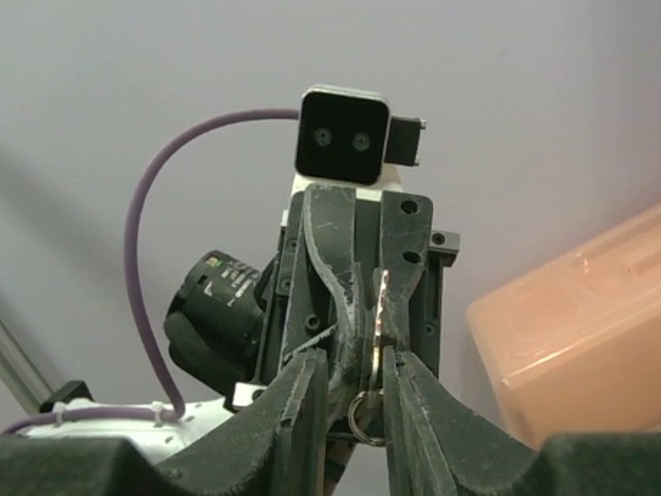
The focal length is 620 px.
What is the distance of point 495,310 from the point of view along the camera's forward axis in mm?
627

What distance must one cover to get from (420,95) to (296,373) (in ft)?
1.879

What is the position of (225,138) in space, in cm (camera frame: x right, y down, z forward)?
(-11.1, -11.8, 67.1)

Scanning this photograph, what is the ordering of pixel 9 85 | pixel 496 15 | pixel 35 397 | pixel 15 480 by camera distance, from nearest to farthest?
pixel 15 480 < pixel 496 15 < pixel 9 85 < pixel 35 397

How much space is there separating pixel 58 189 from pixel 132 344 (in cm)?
19.5

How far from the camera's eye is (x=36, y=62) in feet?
2.186

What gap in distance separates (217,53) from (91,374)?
1.323 ft

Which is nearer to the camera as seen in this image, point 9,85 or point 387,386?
point 387,386

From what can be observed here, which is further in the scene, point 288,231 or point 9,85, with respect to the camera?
point 9,85

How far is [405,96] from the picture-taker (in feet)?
2.135

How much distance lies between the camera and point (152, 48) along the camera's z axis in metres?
0.654

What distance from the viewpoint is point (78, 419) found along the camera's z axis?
445mm

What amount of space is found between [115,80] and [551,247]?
50.5 cm

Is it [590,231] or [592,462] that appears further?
[590,231]

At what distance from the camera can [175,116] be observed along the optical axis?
67.1 centimetres

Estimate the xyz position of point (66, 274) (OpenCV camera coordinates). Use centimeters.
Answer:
(-29.9, 3.0, 72.4)

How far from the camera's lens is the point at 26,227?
2.337ft

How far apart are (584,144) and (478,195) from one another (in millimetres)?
126

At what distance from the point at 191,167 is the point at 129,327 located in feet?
0.671

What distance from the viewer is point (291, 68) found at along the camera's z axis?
25.58 inches

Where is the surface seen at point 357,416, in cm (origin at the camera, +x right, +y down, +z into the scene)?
(0.9, 5.2, 19.4)

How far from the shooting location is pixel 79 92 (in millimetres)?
671

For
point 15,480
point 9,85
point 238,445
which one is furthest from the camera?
point 9,85
